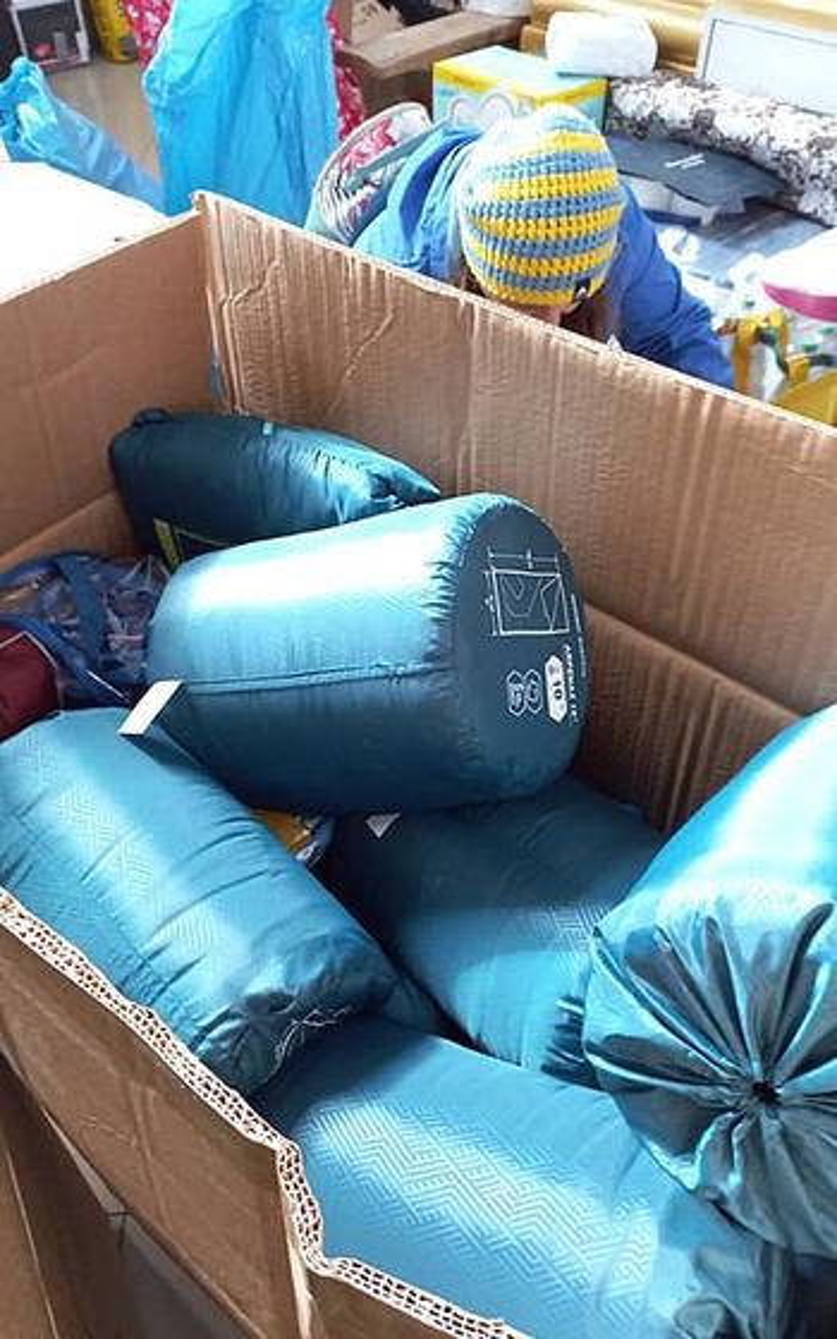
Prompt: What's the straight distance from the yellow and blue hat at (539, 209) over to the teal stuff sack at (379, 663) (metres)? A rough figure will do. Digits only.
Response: 0.5

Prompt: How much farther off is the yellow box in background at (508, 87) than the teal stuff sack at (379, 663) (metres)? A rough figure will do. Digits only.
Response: 1.1

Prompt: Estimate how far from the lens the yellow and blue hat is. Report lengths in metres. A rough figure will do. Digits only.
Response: 1.7

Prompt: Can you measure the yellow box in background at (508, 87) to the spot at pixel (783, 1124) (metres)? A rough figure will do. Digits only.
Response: 1.8

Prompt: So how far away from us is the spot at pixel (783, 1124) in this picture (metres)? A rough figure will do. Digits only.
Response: 1.3

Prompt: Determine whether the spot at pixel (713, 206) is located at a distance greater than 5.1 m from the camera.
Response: No.

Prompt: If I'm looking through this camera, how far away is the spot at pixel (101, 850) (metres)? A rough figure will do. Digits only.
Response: 1.6

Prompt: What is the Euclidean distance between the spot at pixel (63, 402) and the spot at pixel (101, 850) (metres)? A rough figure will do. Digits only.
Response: 0.5

